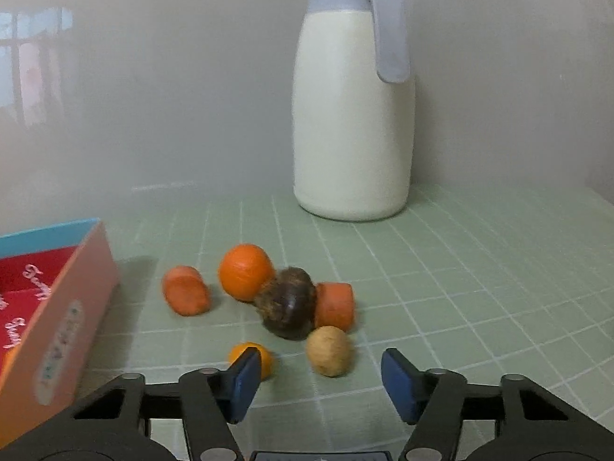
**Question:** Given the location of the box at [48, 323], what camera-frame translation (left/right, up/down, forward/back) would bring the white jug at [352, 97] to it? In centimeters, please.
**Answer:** 17.3 cm left / 18.1 cm down / 14.0 cm back.

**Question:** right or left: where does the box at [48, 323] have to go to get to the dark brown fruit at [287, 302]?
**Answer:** Right.

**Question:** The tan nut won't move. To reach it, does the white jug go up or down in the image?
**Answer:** Down.

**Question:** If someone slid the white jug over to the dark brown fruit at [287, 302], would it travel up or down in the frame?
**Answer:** Down.

